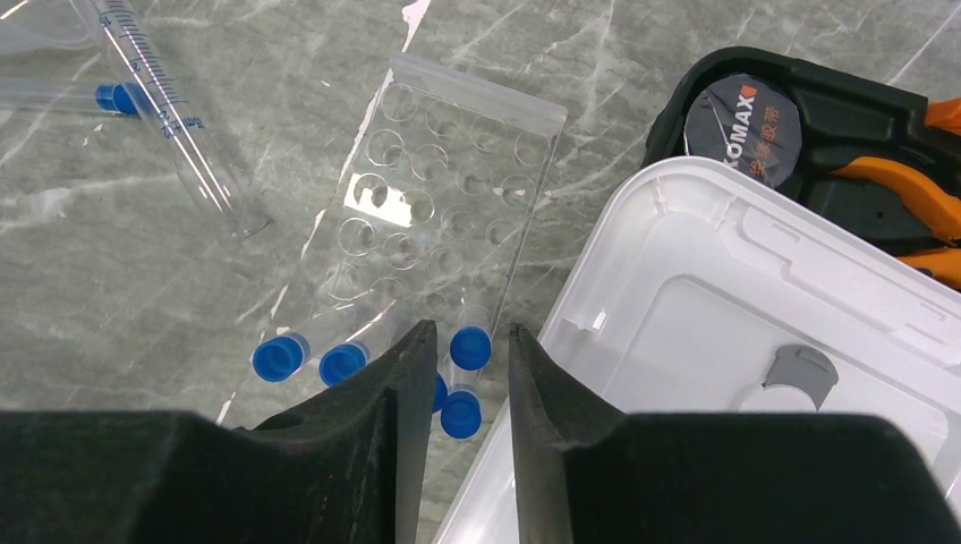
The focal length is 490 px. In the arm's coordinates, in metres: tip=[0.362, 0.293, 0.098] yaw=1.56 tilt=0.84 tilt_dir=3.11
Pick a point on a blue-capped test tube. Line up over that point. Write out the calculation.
Blue-capped test tube: at (472, 337)
Going straight down, the gripper lands at: (470, 331)
Gap right in the image ≈ 0.001 m
Gap up in the image ≈ -0.002 m
Image right, in the arm's axes = (cos(yaw), sin(yaw)) = (cos(1.56), sin(1.56)) = (0.011, 1.000)
Image up, in the arm's axes = (-sin(yaw), cos(yaw)) = (-1.000, 0.011)
Move = gap right × image right + gap up × image up = 0.001 × (0.011, 1.000) + (-0.002) × (-1.000, 0.011) = (0.002, 0.001) m
Goal = tip + move = (0.362, 0.293) + (0.002, 0.001) = (0.364, 0.294) m
Distance to move = √(0.002² + 0.001²) = 0.002 m
Already lined up (within 0.02 m)? 0.002 < 0.02, so yes
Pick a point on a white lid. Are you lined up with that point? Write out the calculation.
White lid: at (719, 278)
Going straight down, the gripper lands at: (470, 331)
Gap right in the image ≈ 0.099 m
Gap up in the image ≈ 0.013 m
Image right, in the arm's axes = (cos(yaw), sin(yaw)) = (cos(1.56), sin(1.56)) = (0.011, 1.000)
Image up, in the arm's axes = (-sin(yaw), cos(yaw)) = (-1.000, 0.011)
Move = gap right × image right + gap up × image up = 0.099 × (0.011, 1.000) + 0.013 × (-1.000, 0.011) = (-0.012, 0.099) m
Goal = tip + move = (0.362, 0.293) + (-0.012, 0.099) = (0.350, 0.392) m
Distance to move = √((-0.012)² + 0.099²) = 0.100 m
Lined up (within 0.02 m)? 0.100 ≥ 0.02, so no
